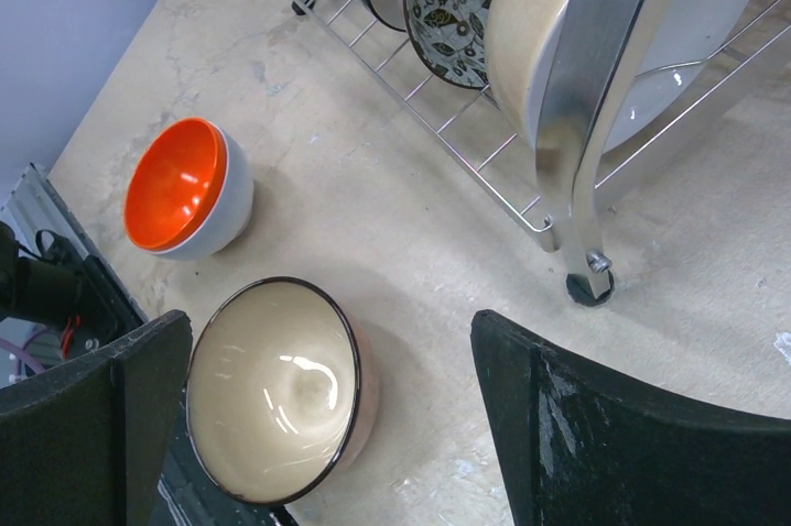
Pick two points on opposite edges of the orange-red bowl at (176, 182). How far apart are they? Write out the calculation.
True span: about 11.2 cm
Edge pixels: (144, 248), (207, 121)
Span in pixels = sqrt((207 - 144)^2 + (248 - 121)^2) = 142 px
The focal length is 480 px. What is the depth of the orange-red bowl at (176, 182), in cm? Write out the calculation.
Distance = focal length * true span / span in pixels = 480 * 11.2 / 142 = 37.9 cm
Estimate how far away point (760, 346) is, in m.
0.216
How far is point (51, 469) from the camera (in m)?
0.076
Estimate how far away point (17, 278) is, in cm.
44.5
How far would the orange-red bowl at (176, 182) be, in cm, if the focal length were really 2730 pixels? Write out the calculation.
Distance = focal length * true span / span in pixels = 2730 * 11.2 / 142 = 215.3 cm
